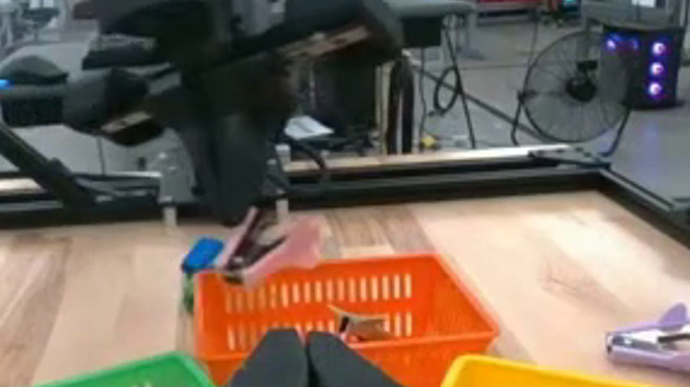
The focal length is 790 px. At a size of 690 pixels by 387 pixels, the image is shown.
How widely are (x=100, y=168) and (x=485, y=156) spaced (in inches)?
17.59

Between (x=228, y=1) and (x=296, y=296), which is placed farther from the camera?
(x=296, y=296)

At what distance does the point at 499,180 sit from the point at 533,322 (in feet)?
0.942

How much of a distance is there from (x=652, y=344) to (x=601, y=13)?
3730 mm

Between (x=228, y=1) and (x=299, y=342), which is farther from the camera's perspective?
(x=228, y=1)

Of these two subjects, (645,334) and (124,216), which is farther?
(124,216)

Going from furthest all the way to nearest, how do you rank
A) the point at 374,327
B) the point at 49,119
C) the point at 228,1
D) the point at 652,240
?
the point at 49,119
the point at 652,240
the point at 374,327
the point at 228,1

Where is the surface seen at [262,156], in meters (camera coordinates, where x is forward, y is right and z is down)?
(0.409, -0.044, -0.019)

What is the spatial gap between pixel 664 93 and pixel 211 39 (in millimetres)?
3844

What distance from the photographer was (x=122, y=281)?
0.603 m

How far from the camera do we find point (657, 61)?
3.845 m

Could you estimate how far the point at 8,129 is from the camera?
71.0cm

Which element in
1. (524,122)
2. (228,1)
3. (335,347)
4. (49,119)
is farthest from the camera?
(524,122)

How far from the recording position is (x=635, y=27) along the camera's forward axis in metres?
3.789

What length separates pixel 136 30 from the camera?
0.385 metres

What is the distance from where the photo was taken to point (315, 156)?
810mm

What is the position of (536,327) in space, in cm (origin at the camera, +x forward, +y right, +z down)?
(52.8, 12.1, 8.8)

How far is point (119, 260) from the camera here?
0.648 m

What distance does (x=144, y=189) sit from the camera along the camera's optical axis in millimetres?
761

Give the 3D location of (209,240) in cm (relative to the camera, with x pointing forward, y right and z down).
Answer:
(64.0, -11.3, 3.9)

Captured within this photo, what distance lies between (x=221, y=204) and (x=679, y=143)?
3485 millimetres

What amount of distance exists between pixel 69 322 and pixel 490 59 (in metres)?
3.806

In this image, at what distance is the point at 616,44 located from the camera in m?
3.791
